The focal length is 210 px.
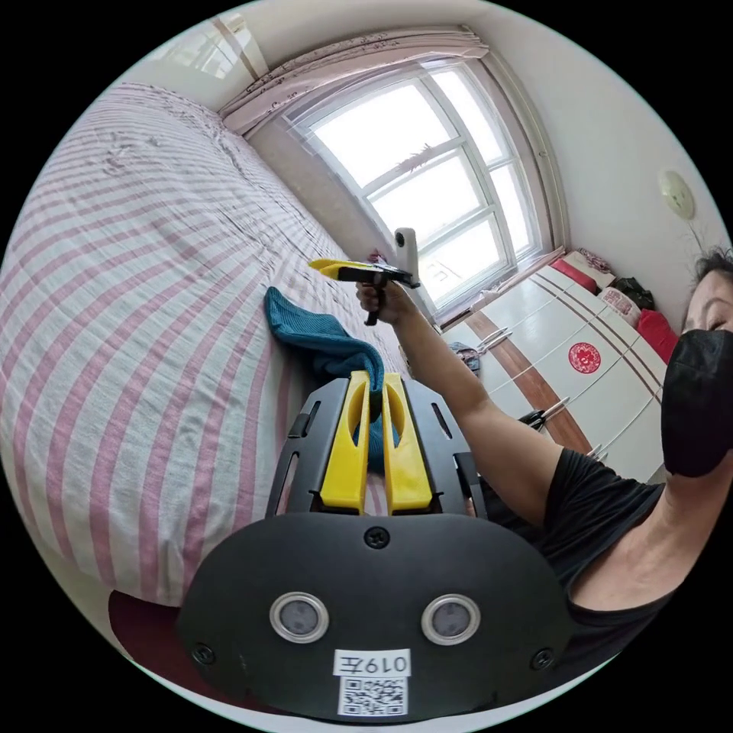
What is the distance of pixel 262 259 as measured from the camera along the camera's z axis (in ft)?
1.377

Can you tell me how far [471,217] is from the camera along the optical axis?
219.4 cm

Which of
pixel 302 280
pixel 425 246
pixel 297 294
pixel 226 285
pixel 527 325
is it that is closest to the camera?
pixel 226 285

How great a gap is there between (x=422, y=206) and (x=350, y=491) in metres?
2.943

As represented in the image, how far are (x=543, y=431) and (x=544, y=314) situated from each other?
4.556 ft

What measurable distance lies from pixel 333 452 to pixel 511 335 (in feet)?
8.484

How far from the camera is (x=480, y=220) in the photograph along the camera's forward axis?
223.1 centimetres

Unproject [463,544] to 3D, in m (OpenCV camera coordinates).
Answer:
(0.024, 0.045, 0.042)

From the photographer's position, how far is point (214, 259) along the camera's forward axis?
0.880 ft

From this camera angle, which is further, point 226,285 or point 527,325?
point 527,325

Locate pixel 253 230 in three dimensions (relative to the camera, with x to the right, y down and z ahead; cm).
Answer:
(-31.7, -38.2, 45.3)

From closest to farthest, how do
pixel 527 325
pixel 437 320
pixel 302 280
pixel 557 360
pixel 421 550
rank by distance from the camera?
pixel 421 550
pixel 302 280
pixel 557 360
pixel 527 325
pixel 437 320

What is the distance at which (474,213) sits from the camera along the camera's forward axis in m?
2.187

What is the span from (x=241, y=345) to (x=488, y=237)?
11.406 ft

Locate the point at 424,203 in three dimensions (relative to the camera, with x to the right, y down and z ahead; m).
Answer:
(0.648, -2.037, 2.066)

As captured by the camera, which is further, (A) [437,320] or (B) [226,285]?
(A) [437,320]

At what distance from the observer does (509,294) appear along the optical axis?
7.755ft

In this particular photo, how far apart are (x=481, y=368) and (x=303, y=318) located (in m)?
2.135

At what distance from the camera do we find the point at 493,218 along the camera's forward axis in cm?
221.7

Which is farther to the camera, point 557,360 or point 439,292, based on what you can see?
point 439,292

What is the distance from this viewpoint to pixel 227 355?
0.713 feet

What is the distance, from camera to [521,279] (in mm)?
2346

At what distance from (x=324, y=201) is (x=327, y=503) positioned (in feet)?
7.409
